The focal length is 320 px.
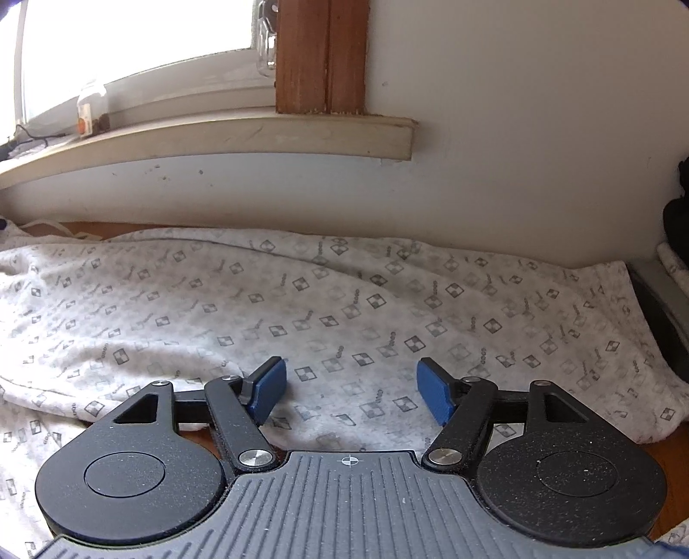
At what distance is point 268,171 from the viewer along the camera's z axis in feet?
0.86

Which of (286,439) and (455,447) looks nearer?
(455,447)

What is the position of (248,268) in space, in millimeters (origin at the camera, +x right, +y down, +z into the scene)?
(-72, -11, 226)

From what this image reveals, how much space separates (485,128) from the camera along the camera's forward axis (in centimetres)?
21.7

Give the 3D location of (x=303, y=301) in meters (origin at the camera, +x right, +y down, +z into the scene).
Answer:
(-0.029, 0.011, 0.206)

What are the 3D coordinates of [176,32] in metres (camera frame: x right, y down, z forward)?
(-0.233, -0.342, 0.292)

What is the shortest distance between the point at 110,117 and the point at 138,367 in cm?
41.1

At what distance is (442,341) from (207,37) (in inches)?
17.31

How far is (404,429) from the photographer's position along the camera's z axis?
4.91 inches

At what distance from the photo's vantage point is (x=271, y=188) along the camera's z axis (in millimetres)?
270

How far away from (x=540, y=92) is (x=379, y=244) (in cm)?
18.7

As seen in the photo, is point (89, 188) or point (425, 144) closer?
point (425, 144)

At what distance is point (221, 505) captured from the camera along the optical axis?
4.3 cm

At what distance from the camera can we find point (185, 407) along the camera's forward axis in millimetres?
81

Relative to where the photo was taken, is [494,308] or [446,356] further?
[494,308]

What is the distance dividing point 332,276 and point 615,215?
272mm

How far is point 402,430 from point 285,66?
250 millimetres

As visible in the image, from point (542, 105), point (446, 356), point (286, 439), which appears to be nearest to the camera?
point (286, 439)

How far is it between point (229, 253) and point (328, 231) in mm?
90

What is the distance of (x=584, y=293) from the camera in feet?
0.73

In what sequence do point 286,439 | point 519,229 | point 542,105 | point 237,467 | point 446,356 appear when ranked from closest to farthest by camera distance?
point 237,467 → point 286,439 → point 446,356 → point 542,105 → point 519,229

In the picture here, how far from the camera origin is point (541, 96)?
0.19 metres

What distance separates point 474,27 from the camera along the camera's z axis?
0.567ft
